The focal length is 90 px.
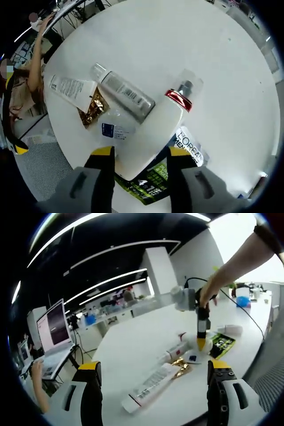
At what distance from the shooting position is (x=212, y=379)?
0.210ft

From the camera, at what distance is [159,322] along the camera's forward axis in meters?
0.70

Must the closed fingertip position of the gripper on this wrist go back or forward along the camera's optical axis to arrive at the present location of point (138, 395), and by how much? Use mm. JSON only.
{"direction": "forward", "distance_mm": 40}

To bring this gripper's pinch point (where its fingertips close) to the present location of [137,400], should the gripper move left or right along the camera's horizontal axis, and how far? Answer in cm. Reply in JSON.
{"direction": "left", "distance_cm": 2.9}

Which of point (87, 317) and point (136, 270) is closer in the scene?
point (87, 317)

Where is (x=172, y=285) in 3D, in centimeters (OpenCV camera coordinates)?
(66.5, -118.9, 278.5)

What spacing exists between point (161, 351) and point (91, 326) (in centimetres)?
252.6

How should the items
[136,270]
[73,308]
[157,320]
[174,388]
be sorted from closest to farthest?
1. [174,388]
2. [157,320]
3. [136,270]
4. [73,308]

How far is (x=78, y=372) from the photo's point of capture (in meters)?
0.07

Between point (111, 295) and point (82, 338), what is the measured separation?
3.21 metres

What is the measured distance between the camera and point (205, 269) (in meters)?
2.03

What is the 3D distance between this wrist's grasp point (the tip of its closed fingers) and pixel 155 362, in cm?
20.2

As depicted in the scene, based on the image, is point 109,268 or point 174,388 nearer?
point 174,388

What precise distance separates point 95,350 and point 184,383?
2.87 metres

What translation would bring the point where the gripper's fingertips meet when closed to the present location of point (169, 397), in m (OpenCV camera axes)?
(0.044, 0.123, 0.040)

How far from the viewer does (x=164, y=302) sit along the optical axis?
2093mm

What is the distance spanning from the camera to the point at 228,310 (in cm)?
49.0

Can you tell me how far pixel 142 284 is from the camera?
4943 millimetres

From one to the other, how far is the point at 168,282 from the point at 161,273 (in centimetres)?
35.8

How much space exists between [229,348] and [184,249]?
335.8cm

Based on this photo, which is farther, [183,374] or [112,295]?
[112,295]

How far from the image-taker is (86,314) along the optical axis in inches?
178.92

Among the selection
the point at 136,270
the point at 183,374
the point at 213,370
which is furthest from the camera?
the point at 136,270

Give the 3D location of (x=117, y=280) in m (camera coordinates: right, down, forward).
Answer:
(-1.901, -2.296, 4.501)

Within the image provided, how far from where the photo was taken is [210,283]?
0.613 ft

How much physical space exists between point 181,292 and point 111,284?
525.2 cm

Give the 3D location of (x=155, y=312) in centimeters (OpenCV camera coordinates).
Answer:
(3.8, -12.2, 110.8)
